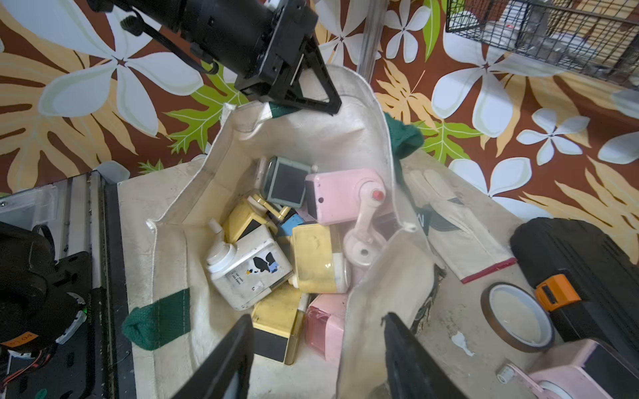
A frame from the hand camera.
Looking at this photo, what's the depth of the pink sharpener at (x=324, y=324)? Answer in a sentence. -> I'd estimate 0.25 meters.
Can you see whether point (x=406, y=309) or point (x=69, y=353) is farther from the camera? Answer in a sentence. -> Point (x=69, y=353) is further.
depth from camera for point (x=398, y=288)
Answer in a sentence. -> I'd say 0.20 meters.
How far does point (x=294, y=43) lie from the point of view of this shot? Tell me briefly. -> Maybe 0.17 meters.
